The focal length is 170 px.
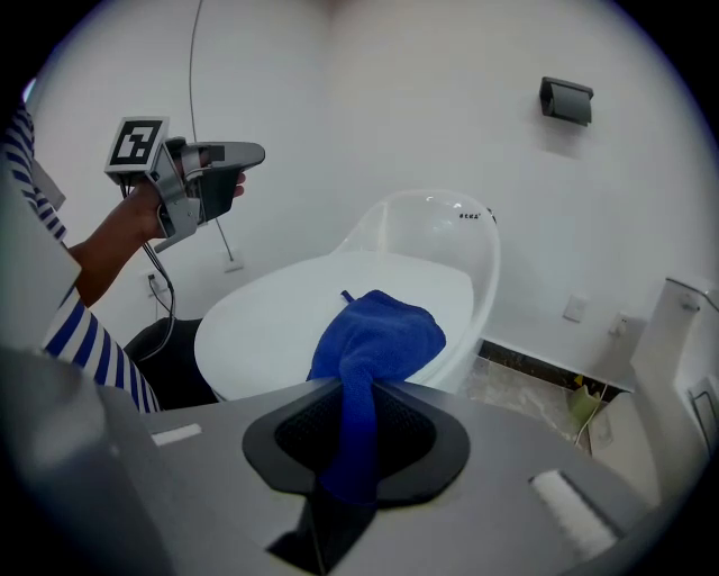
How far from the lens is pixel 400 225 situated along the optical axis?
446mm

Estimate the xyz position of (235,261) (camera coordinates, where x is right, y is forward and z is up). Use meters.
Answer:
(-0.561, 0.656, 0.122)

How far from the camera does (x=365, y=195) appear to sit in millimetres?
759

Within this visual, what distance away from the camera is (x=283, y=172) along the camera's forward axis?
686 millimetres

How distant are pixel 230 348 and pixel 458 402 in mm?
222

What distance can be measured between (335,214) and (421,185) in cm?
48.8

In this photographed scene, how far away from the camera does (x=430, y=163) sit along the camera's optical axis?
54.5cm

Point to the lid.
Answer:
(291, 315)

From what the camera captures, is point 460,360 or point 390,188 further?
point 390,188

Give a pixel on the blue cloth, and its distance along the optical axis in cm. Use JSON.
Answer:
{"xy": [376, 342], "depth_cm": 11.6}

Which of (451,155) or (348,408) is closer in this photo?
(348,408)

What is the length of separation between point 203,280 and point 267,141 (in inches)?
27.20

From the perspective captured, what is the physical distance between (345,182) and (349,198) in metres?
0.087

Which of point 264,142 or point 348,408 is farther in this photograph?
point 264,142

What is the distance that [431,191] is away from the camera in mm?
382

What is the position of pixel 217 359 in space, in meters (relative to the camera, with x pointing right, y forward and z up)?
(-0.157, 0.146, -0.078)

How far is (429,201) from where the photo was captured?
1.272 ft

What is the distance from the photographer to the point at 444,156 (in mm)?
507

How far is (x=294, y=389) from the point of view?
7.8 centimetres
